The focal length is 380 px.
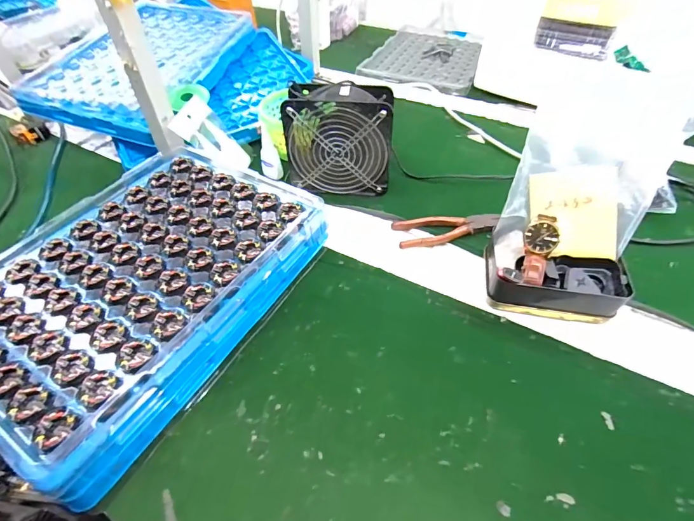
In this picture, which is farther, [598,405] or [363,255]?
[363,255]

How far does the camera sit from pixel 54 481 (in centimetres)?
28.2

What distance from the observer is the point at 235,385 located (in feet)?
1.285

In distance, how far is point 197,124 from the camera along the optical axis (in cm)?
56.9

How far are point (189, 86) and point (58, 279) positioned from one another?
0.395 metres

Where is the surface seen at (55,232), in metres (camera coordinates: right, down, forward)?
(-0.348, -0.034, 0.452)

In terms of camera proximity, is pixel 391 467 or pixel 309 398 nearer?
pixel 391 467

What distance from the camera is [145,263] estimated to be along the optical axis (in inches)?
16.46

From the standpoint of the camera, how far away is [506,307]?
17.34 inches

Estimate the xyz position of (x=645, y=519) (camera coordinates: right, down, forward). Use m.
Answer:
(0.247, 0.215, 0.314)

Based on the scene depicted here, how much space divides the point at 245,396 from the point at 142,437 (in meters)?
0.095

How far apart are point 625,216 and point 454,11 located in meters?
1.614

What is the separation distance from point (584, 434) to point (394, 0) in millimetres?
1919

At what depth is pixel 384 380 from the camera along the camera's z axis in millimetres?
395

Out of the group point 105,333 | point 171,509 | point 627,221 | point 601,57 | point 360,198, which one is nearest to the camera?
point 171,509

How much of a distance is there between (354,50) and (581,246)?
0.885 m

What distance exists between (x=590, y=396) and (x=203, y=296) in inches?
15.88

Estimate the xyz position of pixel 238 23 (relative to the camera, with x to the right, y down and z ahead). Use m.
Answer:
(-0.214, -0.468, 0.748)

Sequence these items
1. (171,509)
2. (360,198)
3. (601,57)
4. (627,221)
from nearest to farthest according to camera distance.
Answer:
(171,509) < (627,221) < (360,198) < (601,57)

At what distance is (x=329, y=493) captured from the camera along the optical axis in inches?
13.08

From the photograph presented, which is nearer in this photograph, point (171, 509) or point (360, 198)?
point (171, 509)

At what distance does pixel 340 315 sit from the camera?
0.449 m

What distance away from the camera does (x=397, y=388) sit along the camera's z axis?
1.277 ft
